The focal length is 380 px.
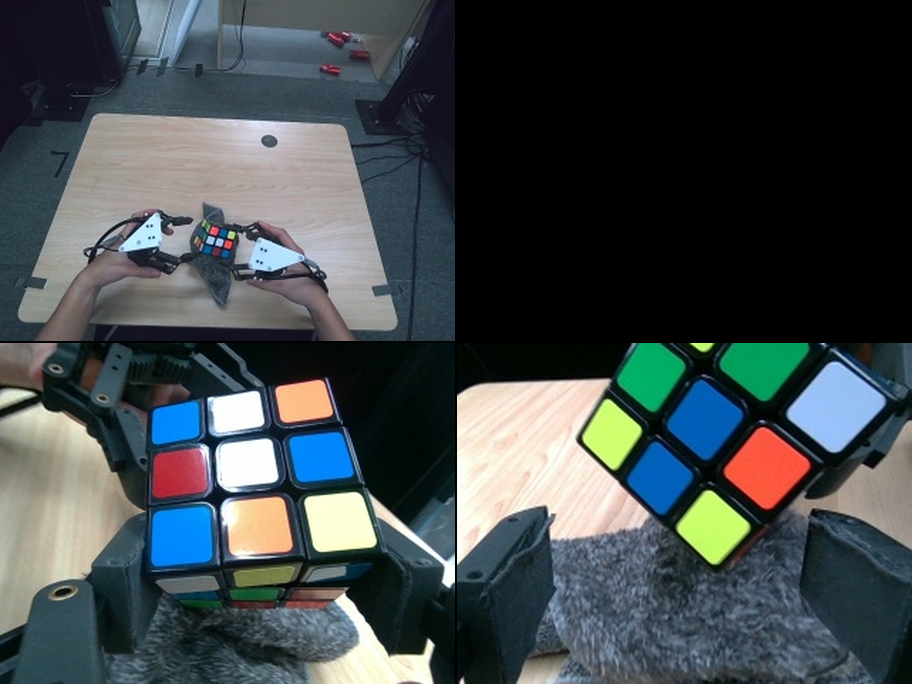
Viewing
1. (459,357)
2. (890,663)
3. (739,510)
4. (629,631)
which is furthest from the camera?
(459,357)

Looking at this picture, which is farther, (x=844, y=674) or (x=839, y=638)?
(x=844, y=674)

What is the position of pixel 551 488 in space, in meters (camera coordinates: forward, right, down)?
(0.332, -0.120, -0.023)

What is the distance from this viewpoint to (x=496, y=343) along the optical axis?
1.229 m

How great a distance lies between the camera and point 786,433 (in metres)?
0.090

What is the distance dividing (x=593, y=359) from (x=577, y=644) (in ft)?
3.942

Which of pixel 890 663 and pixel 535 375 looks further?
pixel 535 375

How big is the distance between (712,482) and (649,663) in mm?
86

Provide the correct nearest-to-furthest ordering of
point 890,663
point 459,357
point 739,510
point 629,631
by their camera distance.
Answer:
point 890,663 → point 739,510 → point 629,631 → point 459,357

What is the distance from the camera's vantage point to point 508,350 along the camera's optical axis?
4.067ft

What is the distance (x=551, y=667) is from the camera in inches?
7.67

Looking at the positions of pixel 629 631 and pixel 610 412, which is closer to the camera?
pixel 610 412

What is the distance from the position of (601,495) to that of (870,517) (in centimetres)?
20.1

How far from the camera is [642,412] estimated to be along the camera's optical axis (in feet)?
0.324

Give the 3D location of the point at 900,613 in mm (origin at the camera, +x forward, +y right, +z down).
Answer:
(73, 39, 18)

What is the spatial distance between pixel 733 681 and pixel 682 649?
0.025 m

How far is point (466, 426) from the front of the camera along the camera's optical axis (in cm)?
45.9

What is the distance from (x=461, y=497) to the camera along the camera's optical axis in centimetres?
33.2

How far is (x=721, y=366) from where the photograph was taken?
91 millimetres

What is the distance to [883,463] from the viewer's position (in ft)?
1.070

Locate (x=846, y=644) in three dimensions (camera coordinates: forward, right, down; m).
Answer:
(0.089, 0.036, 0.029)

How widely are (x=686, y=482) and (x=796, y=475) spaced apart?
26 mm

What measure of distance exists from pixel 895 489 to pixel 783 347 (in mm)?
249
